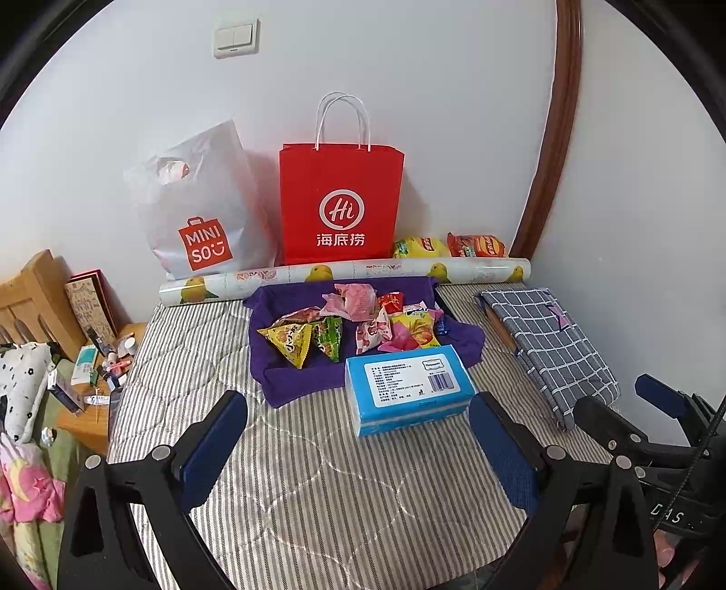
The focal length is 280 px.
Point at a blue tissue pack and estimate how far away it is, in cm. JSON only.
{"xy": [394, 390], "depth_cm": 32.4}
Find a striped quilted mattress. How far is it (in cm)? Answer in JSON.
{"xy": [308, 504], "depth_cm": 25.8}
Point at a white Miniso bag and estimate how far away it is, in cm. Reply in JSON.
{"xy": [203, 220], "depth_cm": 41.4}
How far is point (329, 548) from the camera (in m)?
0.220
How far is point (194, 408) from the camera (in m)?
0.332
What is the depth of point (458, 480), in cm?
28.8
